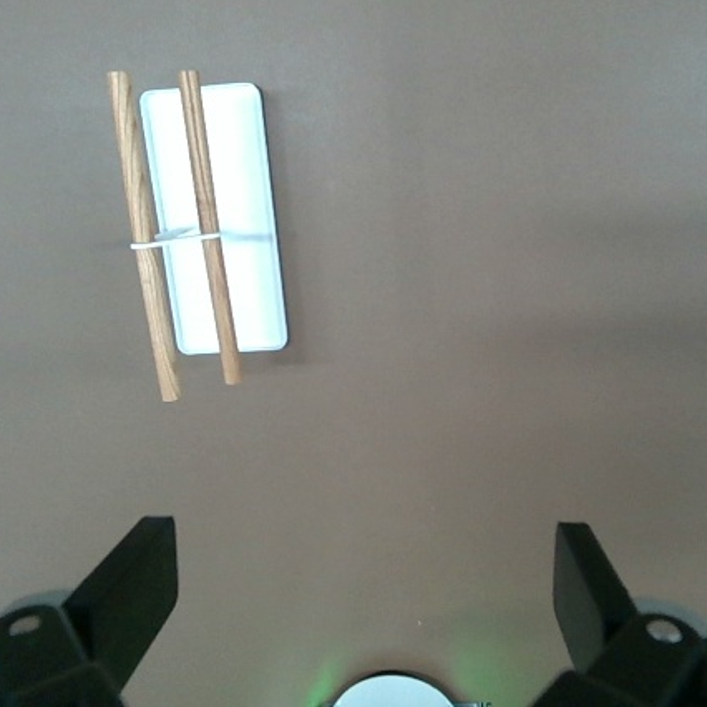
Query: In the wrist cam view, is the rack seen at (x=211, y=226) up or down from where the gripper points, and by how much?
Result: 0.101 metres up
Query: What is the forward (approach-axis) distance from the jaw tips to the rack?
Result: 0.330 metres
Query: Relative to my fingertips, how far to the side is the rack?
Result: 0.137 metres to the left
